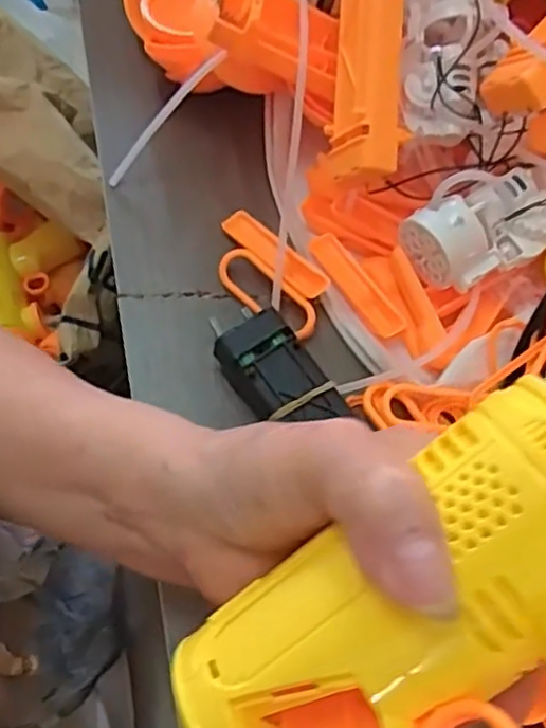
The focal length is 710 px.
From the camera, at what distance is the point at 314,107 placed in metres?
0.351

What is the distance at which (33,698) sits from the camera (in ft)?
0.874

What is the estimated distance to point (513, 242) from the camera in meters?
0.325

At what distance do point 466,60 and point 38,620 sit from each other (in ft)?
1.022

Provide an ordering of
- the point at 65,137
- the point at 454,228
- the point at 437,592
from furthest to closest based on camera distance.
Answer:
the point at 65,137, the point at 454,228, the point at 437,592

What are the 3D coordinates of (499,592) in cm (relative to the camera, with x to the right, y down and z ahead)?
(5.0, 5.1, 15.6)

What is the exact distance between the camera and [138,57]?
15.73 inches

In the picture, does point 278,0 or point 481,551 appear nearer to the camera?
point 481,551

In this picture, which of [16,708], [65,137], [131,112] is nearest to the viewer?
[16,708]

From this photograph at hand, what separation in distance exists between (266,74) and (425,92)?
0.073 metres

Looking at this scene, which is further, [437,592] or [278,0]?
[278,0]

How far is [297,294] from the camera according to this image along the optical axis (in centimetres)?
34.0

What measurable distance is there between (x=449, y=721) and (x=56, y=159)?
1.557 feet

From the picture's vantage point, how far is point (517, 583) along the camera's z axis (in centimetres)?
15.5

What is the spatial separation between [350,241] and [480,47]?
98 millimetres

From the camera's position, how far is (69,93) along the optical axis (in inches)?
23.18

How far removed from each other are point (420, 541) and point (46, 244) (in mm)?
592

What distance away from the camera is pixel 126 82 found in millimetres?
397

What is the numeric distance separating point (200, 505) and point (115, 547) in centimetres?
5.0

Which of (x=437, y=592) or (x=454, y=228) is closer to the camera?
(x=437, y=592)

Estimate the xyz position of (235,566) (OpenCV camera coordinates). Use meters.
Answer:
(-0.011, 0.061, 0.206)

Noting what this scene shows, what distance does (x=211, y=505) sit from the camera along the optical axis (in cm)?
19.9

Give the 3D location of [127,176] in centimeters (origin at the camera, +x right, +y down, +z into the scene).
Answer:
(-7.3, -9.2, 36.3)
